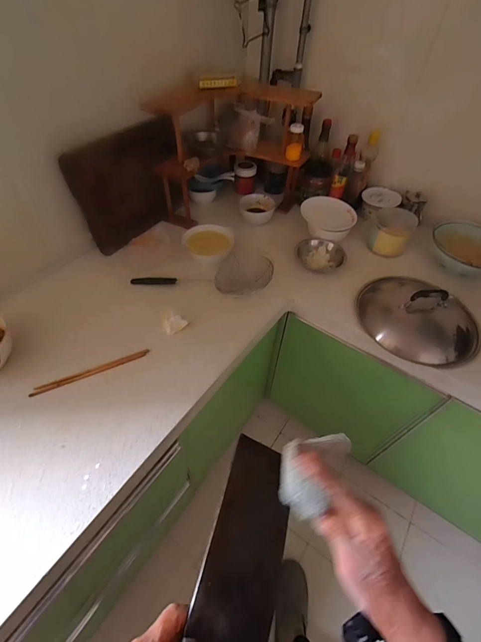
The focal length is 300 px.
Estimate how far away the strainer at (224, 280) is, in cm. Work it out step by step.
Edge pixels: (130, 280), (273, 273)
Real size ~ 39.7 cm
Apparent size = sqrt((273 - 130)**2 + (280 - 273)**2) = 143 px
Distance = focal length * real size / apparent size = 300 * 39.7 / 143 = 83.3 cm
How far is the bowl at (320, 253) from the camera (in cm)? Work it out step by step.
Edge pixels: (295, 251), (346, 259)
Real size ~ 15.2 cm
Apparent size = sqrt((346 - 295)**2 + (259 - 251)**2) = 52 px
Distance = focal length * real size / apparent size = 300 * 15.2 / 52 = 87.7 cm
